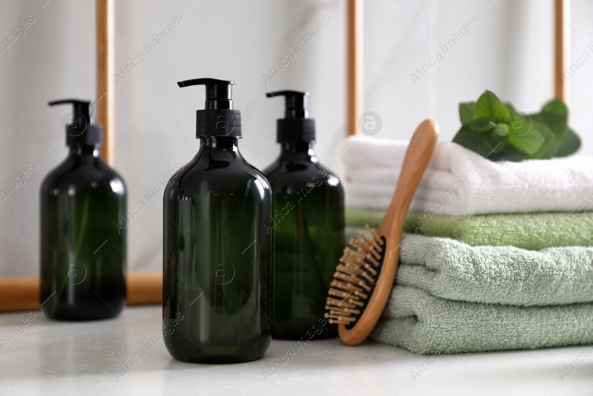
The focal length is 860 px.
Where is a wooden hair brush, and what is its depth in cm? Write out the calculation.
Location: (378, 251)
Edge pixels: (341, 336), (433, 121)
Size in the image = sqrt((433 - 341)^2 + (336 - 121)^2) = 234 px
Physical size: about 17.7 cm
Distance from the camera = focal length * physical size / size in the image = 860 * 17.7 / 234 = 65.1 cm
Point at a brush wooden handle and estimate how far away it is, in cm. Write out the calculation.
Location: (395, 228)
Edge pixels: (357, 344), (428, 119)
Size in the image = sqrt((428 - 357)^2 + (344 - 119)^2) = 236 px
Physical size: about 17.8 cm
Distance from the camera = focal length * physical size / size in the image = 860 * 17.8 / 236 = 64.9 cm
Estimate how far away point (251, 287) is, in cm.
59.1
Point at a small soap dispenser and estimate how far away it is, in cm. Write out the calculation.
Location: (217, 244)
Edge pixels: (217, 81), (217, 361)
Size in the image = 361 - 81 = 280 px
Physical size: about 19.0 cm
Distance from the camera = focal length * physical size / size in the image = 860 * 19.0 / 280 = 58.4 cm
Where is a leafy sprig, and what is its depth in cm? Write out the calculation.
Location: (514, 130)
Edge pixels: (461, 123), (580, 139)
Size in the image = sqrt((580 - 461)^2 + (139 - 123)^2) = 120 px
Physical size: about 9.4 cm
Distance from the camera = focal length * physical size / size in the image = 860 * 9.4 / 120 = 67.4 cm
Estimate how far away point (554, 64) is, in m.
0.926
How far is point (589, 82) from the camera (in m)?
0.954
